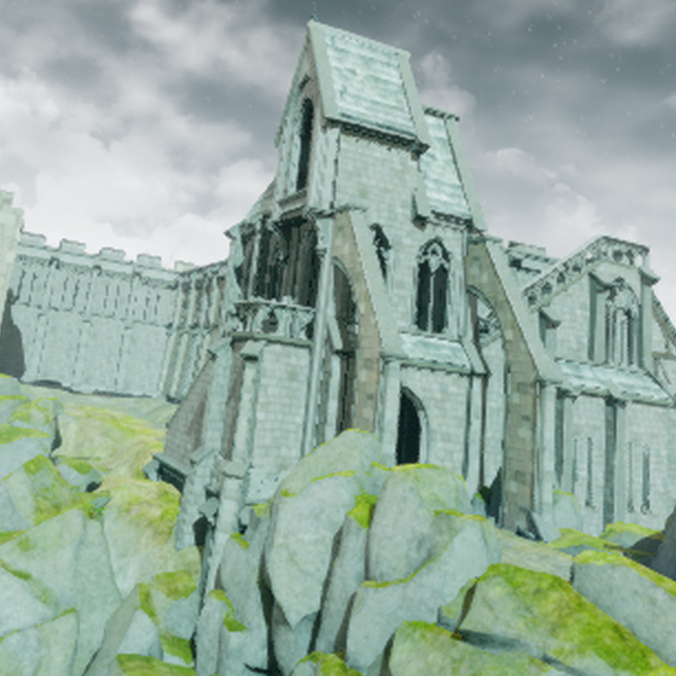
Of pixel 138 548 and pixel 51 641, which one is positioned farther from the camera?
pixel 138 548

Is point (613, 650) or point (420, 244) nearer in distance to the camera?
point (613, 650)

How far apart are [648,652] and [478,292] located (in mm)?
17995

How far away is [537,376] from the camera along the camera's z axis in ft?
95.5

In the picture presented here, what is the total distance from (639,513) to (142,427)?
1173 inches

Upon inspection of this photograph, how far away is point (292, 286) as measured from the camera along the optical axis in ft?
109

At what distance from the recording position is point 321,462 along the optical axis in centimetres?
2458

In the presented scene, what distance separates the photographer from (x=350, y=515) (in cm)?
2200

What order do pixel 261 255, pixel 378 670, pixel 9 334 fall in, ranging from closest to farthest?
pixel 378 670, pixel 261 255, pixel 9 334

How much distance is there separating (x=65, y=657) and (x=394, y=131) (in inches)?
944

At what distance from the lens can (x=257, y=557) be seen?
24.9 metres

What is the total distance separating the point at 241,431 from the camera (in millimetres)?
28465

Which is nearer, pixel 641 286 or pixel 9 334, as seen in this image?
pixel 641 286

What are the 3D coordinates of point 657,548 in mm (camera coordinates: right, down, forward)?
(11283, 7265, 29975)

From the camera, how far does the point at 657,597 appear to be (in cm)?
1695

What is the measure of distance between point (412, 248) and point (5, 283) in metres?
28.3

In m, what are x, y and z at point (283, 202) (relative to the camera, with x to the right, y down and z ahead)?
(-2.58, -6.34, 32.35)

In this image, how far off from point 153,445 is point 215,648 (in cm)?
1966

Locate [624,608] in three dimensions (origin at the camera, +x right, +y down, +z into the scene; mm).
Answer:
(5730, 5373, 17224)

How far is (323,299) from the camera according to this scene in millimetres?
29916

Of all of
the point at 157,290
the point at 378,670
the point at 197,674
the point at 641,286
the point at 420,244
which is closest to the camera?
the point at 378,670

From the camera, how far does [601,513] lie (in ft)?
120

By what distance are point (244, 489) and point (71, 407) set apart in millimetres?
29477
